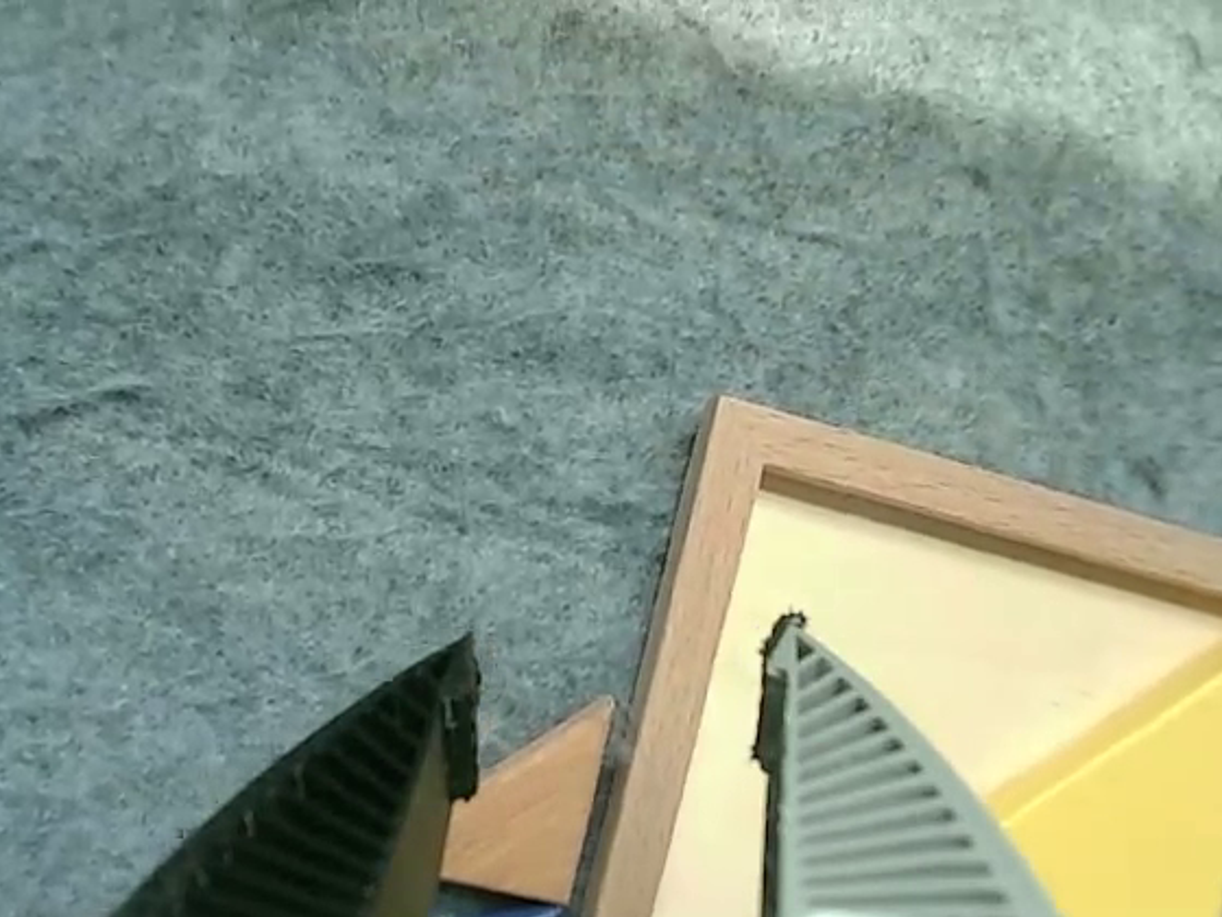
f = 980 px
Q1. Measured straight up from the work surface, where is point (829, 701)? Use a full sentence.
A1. Measured up from the work surface, point (829, 701) is at 6.2 centimeters.

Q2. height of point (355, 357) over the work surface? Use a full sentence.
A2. Relative to the work surface, the height of point (355, 357) is 0.0 centimeters.

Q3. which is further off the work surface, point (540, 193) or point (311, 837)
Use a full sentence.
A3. Of point (540, 193) and point (311, 837), point (311, 837) is higher.

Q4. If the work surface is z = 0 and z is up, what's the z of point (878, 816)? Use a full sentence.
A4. Point (878, 816) is 8.0 centimeters above the work surface.

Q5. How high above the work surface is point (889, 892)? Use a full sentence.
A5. Point (889, 892) is 9.0 centimeters above the work surface.

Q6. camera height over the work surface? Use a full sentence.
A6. The camera is 17.0 centimeters above the work surface.

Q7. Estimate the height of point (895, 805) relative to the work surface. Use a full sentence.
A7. Relative to the work surface, the height of point (895, 805) is 8.0 centimeters.

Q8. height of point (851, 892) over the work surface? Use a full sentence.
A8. Measured up from the work surface, point (851, 892) is at 8.9 centimeters.

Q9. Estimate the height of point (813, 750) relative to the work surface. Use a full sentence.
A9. Point (813, 750) is 7.0 centimeters above the work surface.

